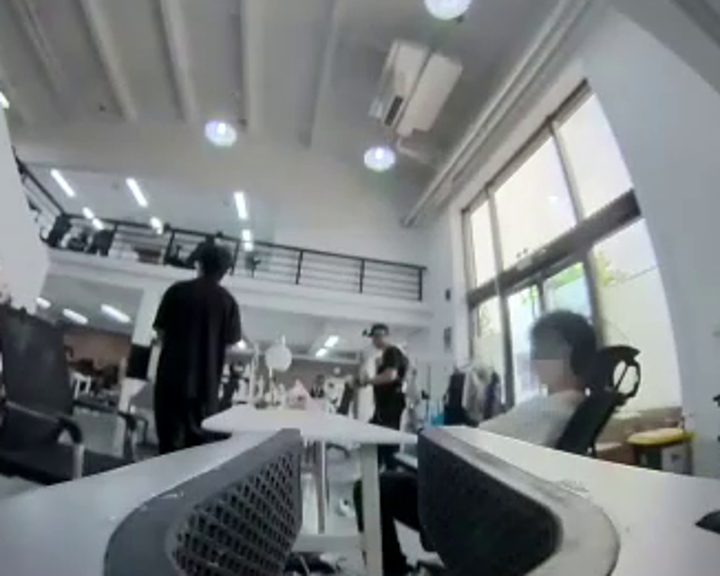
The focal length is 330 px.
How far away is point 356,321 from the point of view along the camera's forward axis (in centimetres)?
617.4

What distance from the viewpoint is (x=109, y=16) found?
3564 millimetres

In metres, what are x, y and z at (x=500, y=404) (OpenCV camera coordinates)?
(1.829, 1.547, 4.106)

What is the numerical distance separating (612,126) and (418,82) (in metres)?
2.664

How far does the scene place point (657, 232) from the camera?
2.207 metres

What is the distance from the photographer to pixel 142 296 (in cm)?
534.8

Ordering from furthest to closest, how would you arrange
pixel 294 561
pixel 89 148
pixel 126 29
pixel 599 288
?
pixel 89 148 → pixel 126 29 → pixel 599 288 → pixel 294 561

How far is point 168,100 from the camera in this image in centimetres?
537.0

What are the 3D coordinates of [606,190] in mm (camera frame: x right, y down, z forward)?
(2648, -1010, 3033)

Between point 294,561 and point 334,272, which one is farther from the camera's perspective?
point 334,272

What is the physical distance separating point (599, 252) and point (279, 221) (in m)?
5.113

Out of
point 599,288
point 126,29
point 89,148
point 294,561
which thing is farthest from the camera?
point 89,148

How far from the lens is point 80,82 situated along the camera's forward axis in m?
4.467

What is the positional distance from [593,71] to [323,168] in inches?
196.40

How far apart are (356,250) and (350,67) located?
326.3 cm

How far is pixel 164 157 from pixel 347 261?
13.687 feet

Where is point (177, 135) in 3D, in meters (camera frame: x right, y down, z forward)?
(-3.675, -3.042, 5.825)

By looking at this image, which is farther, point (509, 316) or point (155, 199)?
point (155, 199)

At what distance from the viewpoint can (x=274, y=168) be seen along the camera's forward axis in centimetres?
624.9

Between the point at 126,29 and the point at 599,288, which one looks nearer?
the point at 599,288

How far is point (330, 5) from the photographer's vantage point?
149.11 inches

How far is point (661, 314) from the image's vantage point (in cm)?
234.9

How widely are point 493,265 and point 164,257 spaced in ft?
18.935
